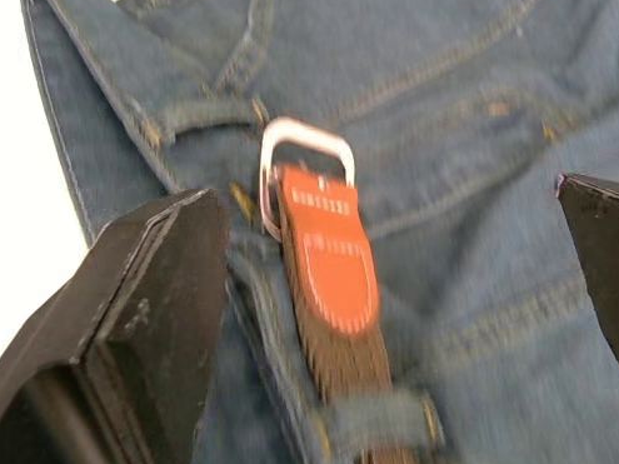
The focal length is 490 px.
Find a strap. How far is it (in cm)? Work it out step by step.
Position in the image: (325, 243)
Edge pixels: (312, 174), (354, 393)
Apparent size = √((354 − 312)² + (393 − 174)²) = 223 px
True size ≈ 7.4 cm
Depth = focal length × true size ÷ apparent size = 490 × 7.4 ÷ 223 = 16.3 cm
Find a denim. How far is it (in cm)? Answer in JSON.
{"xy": [500, 30], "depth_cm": 26.1}
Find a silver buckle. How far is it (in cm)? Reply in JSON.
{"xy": [284, 130], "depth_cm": 20.5}
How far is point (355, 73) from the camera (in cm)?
23.8
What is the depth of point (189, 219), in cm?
8.1
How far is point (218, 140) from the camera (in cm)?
20.1
